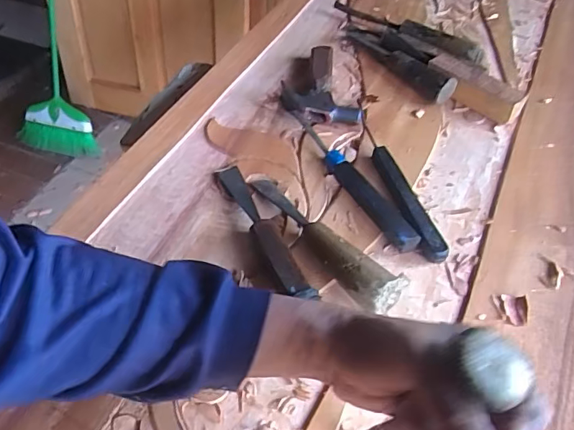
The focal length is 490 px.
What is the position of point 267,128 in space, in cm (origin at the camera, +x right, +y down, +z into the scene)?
(-2.4, -10.8, 60.7)

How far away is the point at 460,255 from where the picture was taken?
1.595ft

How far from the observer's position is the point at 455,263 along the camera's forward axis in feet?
1.583

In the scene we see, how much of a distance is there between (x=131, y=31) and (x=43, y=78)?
1.931 ft

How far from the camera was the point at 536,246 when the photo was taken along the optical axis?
1.613 ft

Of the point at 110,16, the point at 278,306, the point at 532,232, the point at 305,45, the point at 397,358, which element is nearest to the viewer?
the point at 397,358

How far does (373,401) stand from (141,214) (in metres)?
0.320

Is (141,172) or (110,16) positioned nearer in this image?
(141,172)

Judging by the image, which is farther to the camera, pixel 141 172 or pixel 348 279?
pixel 141 172

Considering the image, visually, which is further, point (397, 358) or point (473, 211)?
point (473, 211)

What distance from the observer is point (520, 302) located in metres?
0.449

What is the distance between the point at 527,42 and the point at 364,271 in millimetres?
528

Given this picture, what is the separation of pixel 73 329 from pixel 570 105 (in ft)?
2.084

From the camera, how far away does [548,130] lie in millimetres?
604

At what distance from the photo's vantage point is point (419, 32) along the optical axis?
68.8 cm

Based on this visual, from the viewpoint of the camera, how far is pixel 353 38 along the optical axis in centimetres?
72.6

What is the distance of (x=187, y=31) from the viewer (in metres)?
1.721

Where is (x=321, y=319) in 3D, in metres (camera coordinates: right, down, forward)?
(0.022, 0.067, 0.313)

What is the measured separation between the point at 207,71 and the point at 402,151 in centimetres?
30.2

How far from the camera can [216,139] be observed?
1.939ft

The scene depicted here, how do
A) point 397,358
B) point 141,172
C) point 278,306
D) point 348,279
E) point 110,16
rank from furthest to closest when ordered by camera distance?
point 110,16, point 141,172, point 348,279, point 278,306, point 397,358

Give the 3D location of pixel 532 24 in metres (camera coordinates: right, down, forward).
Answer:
(0.384, -0.298, 0.761)

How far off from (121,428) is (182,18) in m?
1.587
